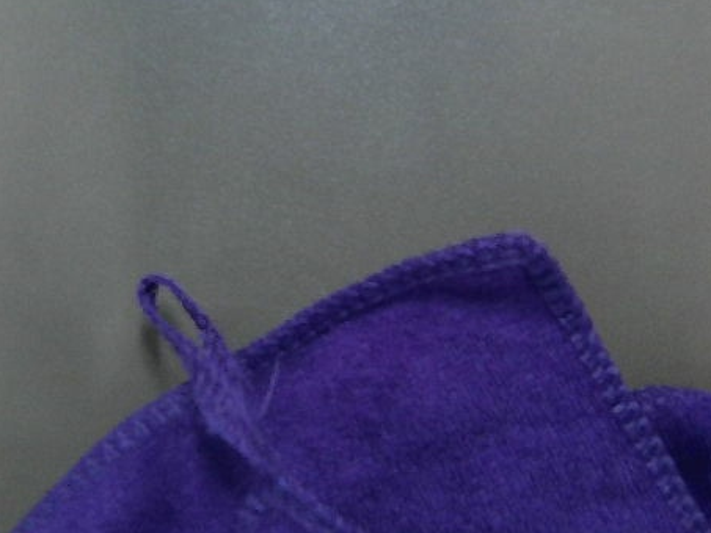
Quick one: depth of the spot at <184, 530>?
(A) 18 mm (B) 72 mm (C) 36 mm (D) 141 mm
Answer: D
Estimate the camera's range to the spot at <579, 507>.
(A) 73 mm (B) 149 mm (C) 304 mm
Answer: B
The spot at <413, 416> is how far from the spot at <666, 345>?
(A) 32 mm (B) 62 mm
Answer: B
Tell me the distance between the camera and the spot at <413, 416>.
(A) 150 mm (B) 79 mm
Answer: A
